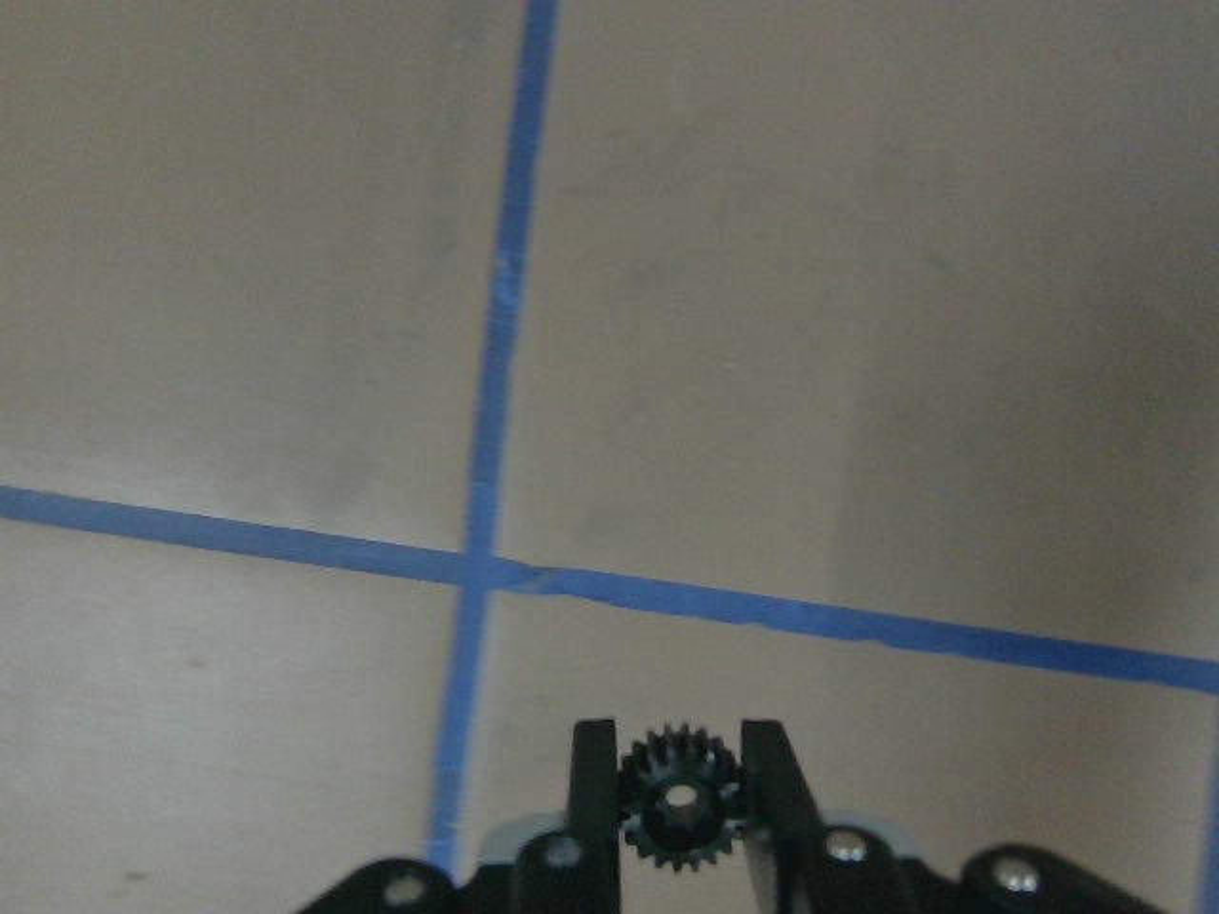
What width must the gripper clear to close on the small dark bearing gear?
18 mm

